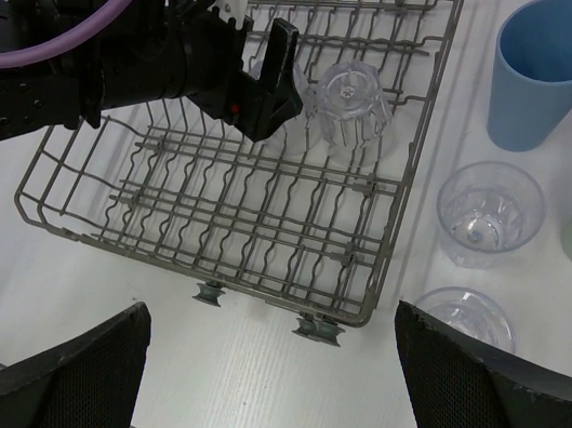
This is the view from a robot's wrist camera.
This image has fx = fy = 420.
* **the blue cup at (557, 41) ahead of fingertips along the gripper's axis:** 30.1 centimetres
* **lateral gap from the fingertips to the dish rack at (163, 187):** 14.3 centimetres to the left
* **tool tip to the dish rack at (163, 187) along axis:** 34.6 centimetres
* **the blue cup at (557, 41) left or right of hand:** right
